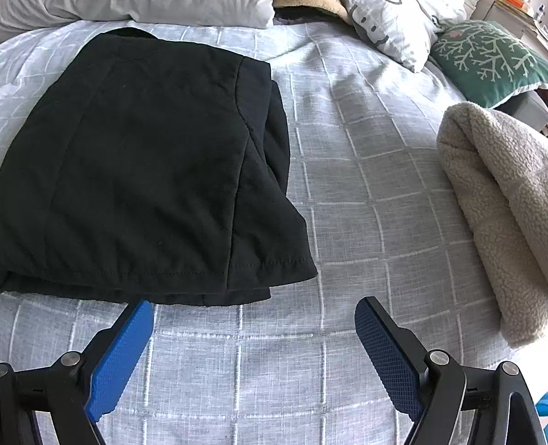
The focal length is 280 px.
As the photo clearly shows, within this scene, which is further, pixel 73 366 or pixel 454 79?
pixel 454 79

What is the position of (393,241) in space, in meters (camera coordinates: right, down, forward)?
(0.126, 0.020, 0.280)

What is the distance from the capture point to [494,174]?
22.6cm

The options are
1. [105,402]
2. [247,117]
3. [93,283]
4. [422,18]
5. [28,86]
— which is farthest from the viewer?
[422,18]

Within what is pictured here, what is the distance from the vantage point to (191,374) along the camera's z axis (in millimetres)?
190

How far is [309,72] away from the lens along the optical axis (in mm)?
457

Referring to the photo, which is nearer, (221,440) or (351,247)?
(221,440)

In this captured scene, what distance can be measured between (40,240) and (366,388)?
0.928 ft

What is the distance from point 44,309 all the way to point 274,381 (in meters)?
0.207

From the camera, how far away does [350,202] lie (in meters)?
0.307

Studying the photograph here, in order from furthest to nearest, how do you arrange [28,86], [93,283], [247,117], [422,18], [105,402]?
[422,18]
[28,86]
[247,117]
[93,283]
[105,402]

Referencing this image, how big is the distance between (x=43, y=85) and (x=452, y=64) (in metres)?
0.955

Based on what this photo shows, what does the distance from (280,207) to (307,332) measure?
0.114 meters

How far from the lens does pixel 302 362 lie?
212 mm

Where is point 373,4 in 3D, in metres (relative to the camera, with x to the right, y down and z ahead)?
(0.231, -0.481, 0.461)

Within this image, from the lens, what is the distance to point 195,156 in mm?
196

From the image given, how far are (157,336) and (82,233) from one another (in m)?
0.101

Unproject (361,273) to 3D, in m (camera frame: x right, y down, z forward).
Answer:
(0.085, 0.049, 0.262)

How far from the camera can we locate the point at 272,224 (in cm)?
17.7

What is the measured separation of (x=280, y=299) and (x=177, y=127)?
16.7 cm

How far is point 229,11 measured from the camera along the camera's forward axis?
42.7 centimetres

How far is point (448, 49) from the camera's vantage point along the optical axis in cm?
56.5

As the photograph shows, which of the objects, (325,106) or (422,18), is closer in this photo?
(325,106)
